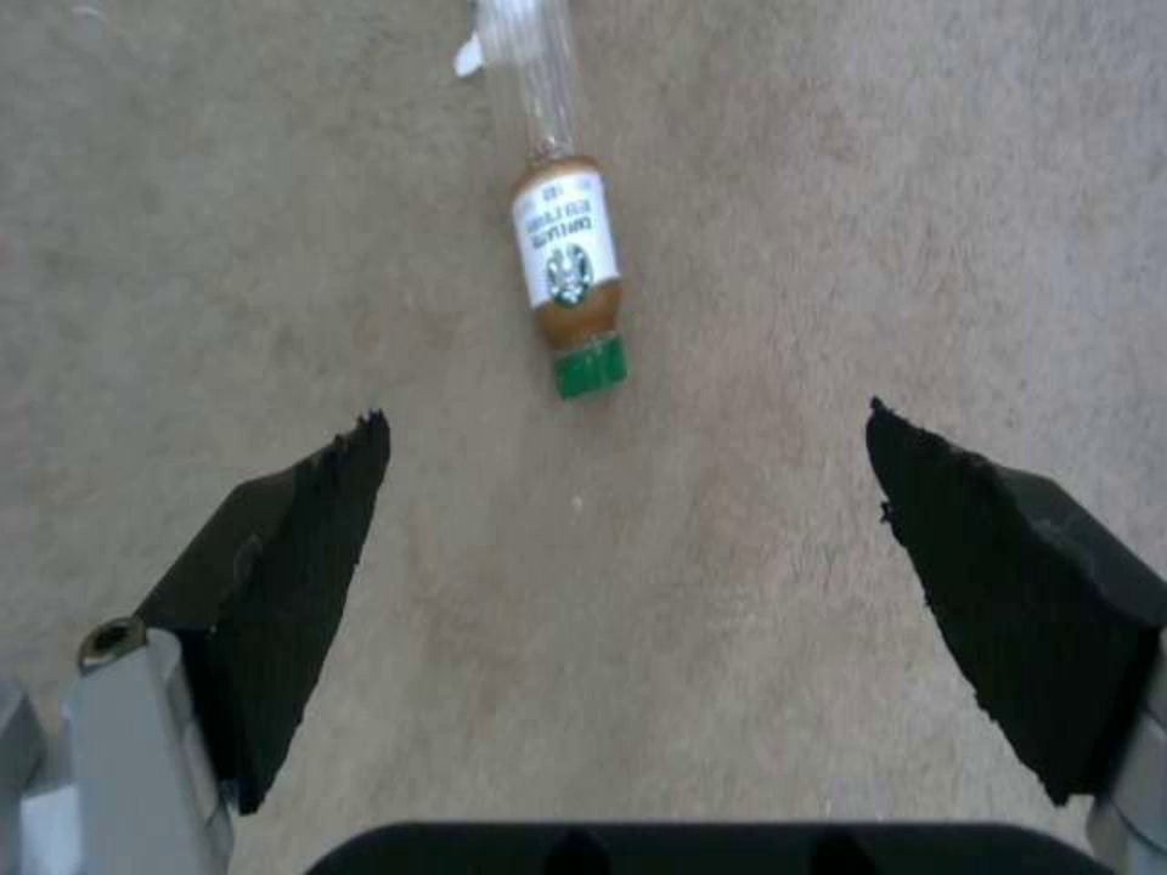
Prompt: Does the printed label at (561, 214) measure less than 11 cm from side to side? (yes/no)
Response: Yes

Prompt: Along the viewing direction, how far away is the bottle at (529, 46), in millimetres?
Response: 332 mm

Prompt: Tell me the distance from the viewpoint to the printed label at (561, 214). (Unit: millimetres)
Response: 303 mm

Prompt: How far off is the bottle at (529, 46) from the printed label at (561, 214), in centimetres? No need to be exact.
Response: 9 cm

